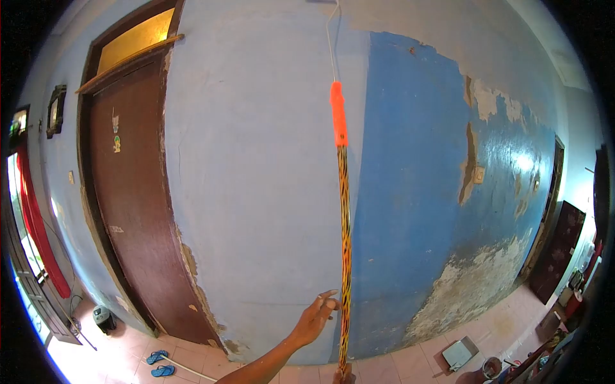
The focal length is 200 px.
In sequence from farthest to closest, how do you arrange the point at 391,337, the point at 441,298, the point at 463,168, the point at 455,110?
the point at 391,337
the point at 441,298
the point at 463,168
the point at 455,110

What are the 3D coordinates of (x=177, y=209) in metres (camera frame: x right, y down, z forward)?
(-0.514, 0.063, 0.661)

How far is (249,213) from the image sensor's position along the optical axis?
677mm

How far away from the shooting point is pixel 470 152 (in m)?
0.631

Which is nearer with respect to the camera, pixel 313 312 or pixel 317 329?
pixel 317 329

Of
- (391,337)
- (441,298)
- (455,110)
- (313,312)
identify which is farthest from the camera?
(391,337)

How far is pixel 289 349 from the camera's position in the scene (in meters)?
0.319

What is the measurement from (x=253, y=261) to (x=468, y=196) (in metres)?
0.999

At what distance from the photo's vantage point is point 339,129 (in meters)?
0.420

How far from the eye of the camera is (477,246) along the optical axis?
80.5 cm

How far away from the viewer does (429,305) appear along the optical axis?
0.928m

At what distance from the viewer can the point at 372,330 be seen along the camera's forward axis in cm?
95.0

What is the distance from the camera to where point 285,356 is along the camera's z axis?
31.5 cm

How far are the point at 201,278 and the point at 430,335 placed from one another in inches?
69.06

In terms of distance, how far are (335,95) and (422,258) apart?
2.640 ft

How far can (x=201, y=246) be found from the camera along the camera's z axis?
0.706m

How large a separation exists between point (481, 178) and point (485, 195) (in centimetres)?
11.9

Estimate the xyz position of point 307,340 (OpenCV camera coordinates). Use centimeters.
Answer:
(0.2, 30.5, 33.0)

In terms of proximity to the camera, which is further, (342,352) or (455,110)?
(455,110)

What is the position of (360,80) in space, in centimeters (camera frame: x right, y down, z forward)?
(17.4, -36.9, 54.9)

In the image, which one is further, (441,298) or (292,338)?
(441,298)

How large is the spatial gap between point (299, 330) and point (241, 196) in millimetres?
469

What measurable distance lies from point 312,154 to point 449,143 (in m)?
0.564
